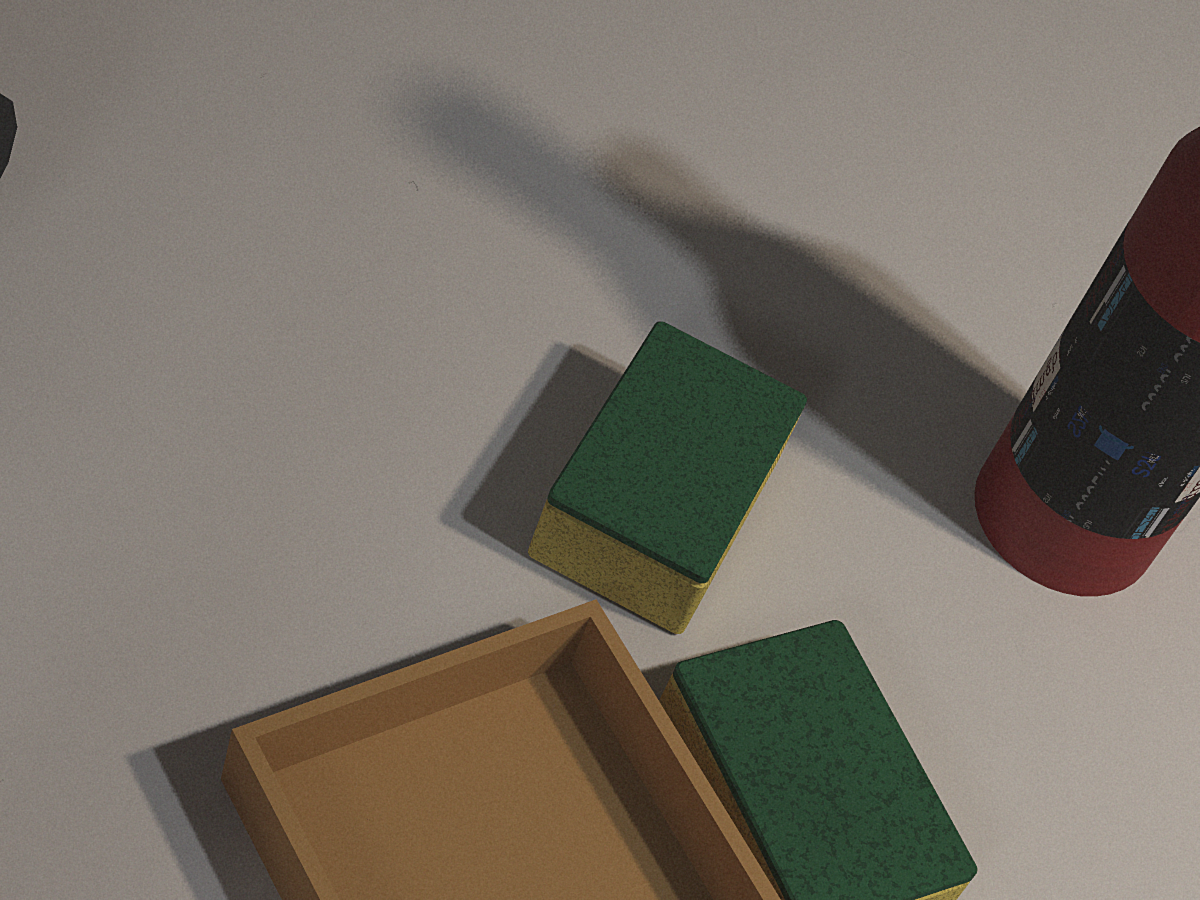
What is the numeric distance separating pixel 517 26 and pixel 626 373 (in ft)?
0.744

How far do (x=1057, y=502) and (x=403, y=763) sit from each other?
0.876 ft

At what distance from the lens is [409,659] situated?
871 millimetres

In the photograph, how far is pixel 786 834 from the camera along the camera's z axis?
2.717 ft

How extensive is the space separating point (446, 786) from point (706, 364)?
0.196 metres

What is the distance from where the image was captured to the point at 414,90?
1.039 metres

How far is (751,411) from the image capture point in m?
0.922

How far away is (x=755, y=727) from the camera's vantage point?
0.851m

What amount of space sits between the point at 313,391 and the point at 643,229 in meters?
0.170

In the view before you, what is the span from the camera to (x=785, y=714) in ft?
2.812

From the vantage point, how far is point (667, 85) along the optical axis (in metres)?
1.077

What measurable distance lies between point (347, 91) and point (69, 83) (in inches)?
4.48

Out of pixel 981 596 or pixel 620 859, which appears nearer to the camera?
pixel 620 859

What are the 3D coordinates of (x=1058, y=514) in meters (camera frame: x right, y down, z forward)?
(0.172, 0.024, 0.928)

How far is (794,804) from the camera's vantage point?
836mm

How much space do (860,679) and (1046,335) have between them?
0.231 m

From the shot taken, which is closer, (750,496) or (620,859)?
(620,859)

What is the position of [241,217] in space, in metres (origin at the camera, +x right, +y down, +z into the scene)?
(-0.142, -0.092, 0.975)

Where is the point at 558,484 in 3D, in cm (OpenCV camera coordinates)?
(-1.5, 1.2, 88.1)

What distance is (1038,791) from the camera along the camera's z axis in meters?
0.900
